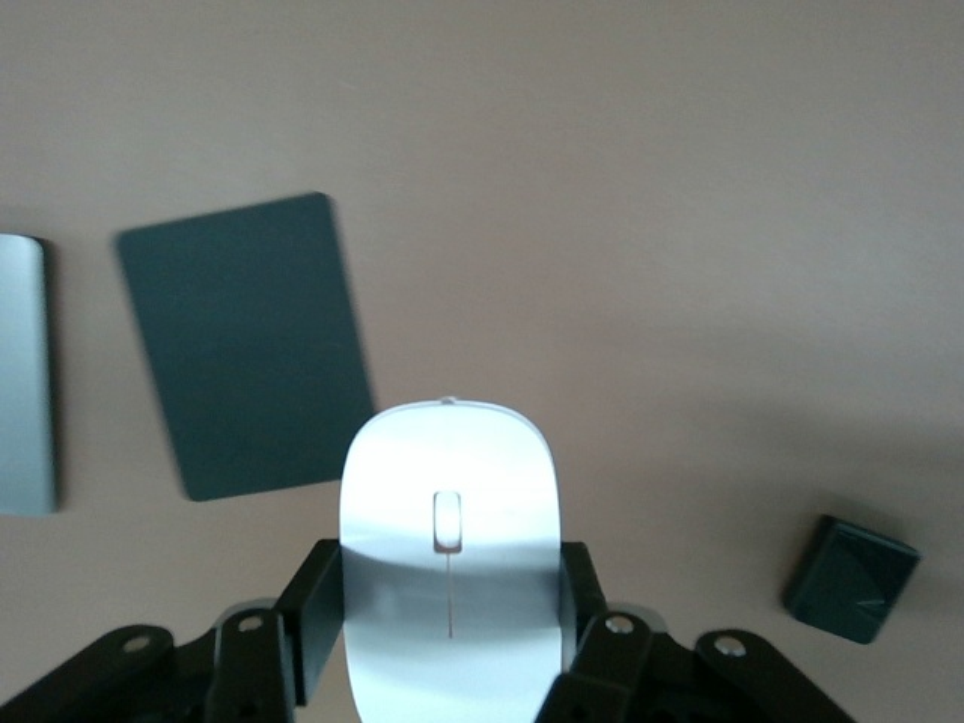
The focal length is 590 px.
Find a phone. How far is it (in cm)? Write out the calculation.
Position in the image: (21, 377)
Endpoints: (27, 237), (27, 514)
Span in pixels = 514 - 237 = 277 px
True span: about 21.0 cm
Distance from the camera = focal length * true span / span in pixels = 590 * 21.0 / 277 = 44.7 cm
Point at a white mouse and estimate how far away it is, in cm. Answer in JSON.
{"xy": [449, 559], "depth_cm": 14.4}
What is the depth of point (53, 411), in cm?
43.8
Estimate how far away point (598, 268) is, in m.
0.413
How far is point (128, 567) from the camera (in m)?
0.461
